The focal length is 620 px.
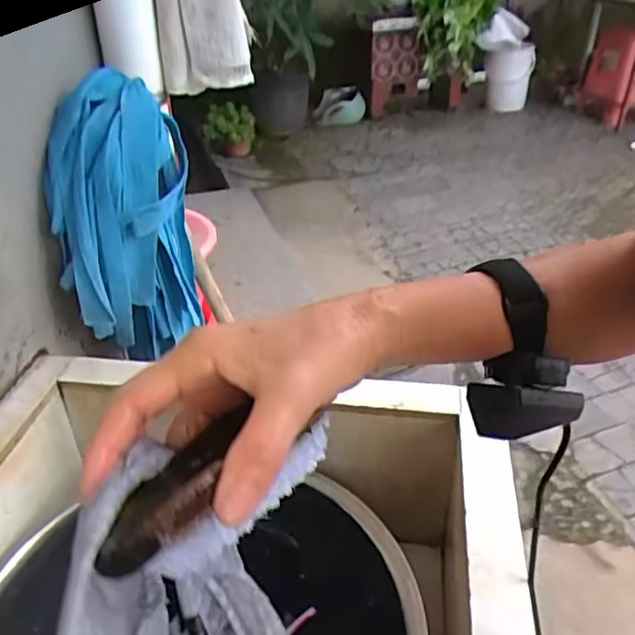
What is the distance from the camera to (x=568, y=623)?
1.226 metres

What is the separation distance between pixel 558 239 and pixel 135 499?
259.0cm

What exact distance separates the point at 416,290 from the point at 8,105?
2.541 ft

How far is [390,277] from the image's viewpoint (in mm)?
2439

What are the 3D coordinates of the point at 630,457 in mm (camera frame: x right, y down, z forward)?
(817, 366, 1614)

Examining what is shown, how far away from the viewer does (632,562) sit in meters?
1.376

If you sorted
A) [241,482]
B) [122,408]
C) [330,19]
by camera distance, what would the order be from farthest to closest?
[330,19], [122,408], [241,482]

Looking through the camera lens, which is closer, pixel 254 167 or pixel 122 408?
pixel 122 408

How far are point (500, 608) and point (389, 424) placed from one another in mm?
226

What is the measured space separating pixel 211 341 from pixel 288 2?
6.921 ft

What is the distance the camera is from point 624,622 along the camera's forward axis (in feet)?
4.079

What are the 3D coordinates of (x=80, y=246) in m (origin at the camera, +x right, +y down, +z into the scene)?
(-0.266, -0.080, 0.695)

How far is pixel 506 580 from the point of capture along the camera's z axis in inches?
19.11

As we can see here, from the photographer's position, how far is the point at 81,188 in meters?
0.669

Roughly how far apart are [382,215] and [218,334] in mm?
2561

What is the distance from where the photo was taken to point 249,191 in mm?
2748

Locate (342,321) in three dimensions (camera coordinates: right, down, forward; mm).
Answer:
(12, 2, 294)

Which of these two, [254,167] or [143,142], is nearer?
[143,142]

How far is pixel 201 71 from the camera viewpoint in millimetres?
770

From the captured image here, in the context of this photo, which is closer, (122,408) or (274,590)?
(122,408)

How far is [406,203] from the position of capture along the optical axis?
9.251ft

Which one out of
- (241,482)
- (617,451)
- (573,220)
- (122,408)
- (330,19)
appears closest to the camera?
(241,482)

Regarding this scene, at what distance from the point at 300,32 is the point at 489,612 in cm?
217.6
